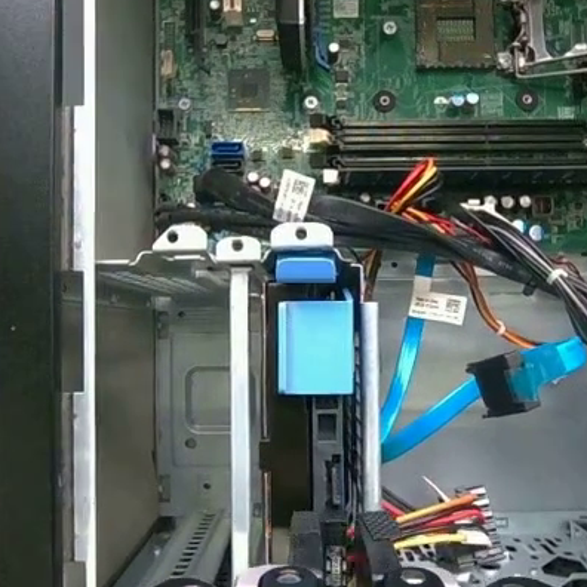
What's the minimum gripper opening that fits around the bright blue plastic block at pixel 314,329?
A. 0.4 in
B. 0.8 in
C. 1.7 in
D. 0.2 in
B.
